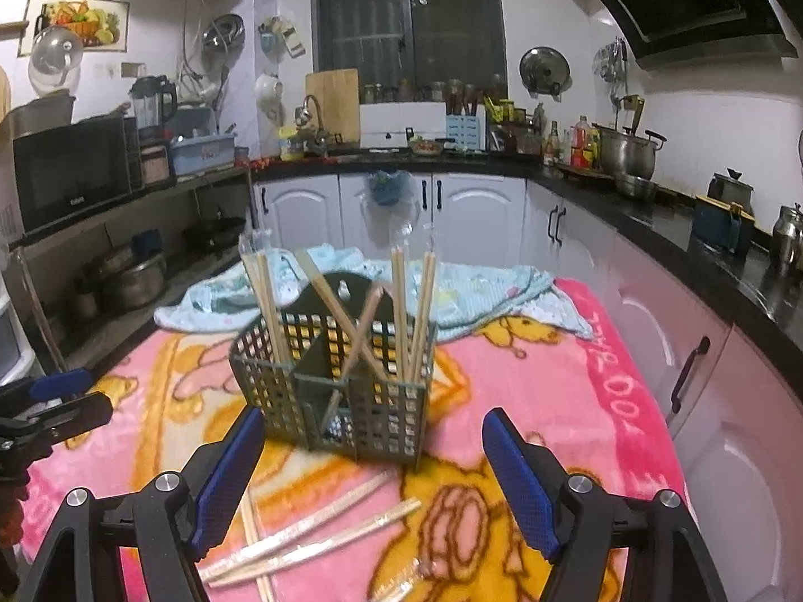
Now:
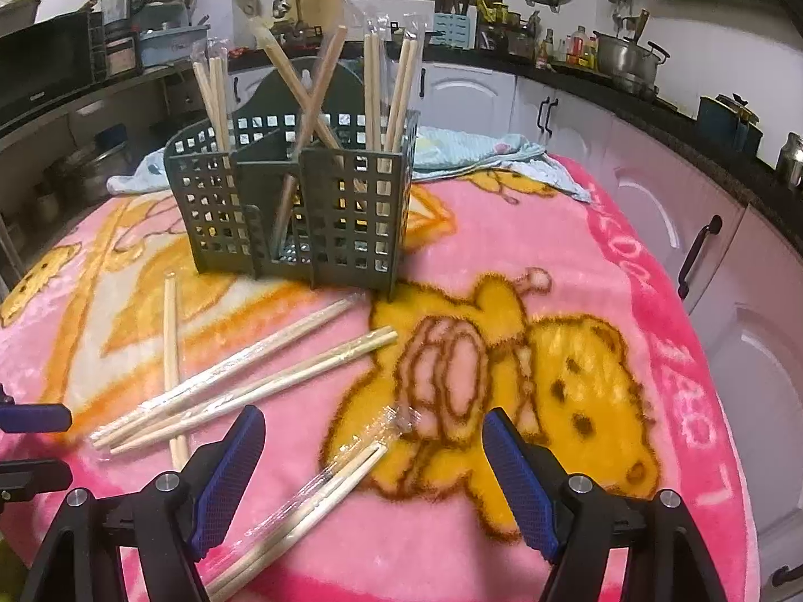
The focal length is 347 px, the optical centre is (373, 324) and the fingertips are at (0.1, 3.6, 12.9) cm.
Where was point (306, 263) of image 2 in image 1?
[350, 446]
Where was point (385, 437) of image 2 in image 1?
[411, 578]
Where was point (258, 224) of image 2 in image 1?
[311, 417]
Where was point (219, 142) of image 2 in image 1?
[275, 350]
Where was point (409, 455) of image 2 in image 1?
[428, 589]
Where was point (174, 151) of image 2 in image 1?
[236, 349]
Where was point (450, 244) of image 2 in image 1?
[465, 413]
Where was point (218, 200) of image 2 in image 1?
[278, 396]
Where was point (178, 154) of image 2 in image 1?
[241, 354]
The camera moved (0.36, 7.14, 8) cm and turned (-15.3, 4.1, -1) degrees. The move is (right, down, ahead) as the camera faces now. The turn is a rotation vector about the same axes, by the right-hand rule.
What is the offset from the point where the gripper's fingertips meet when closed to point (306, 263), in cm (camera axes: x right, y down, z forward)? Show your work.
Match in image 1: (350, 446)
Lens distortion: too large to triangulate
Depth ~ 24.6 cm
Right of the camera = (x - centre x) * depth / focal length = (306 - 373) * 24.6 / 347 = -4.7 cm
Down from the camera = (y - centre y) * depth / focal length = (263 - 324) * 24.6 / 347 = -4.3 cm
From the fingertips = (right, down, depth) - fingertips = (-4.7, -4.3, 24.6) - (0.1, 3.6, 12.9) = (-4.8, -7.9, 11.7) cm
Would the fingertips close on that exact spot? no
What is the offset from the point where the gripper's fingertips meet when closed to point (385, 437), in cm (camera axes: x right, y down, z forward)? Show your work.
Match in image 1: (411, 578)
Lens distortion: too large to triangulate
Depth ~ 17.2 cm
Right of the camera ~ 0.6 cm
Down from the camera ~ 5.9 cm
From the fingertips = (right, down, depth) - fingertips = (0.6, 5.9, 17.2) - (0.1, 3.6, 12.9) = (0.5, 2.3, 4.3) cm
Would the fingertips close on that exact spot? no
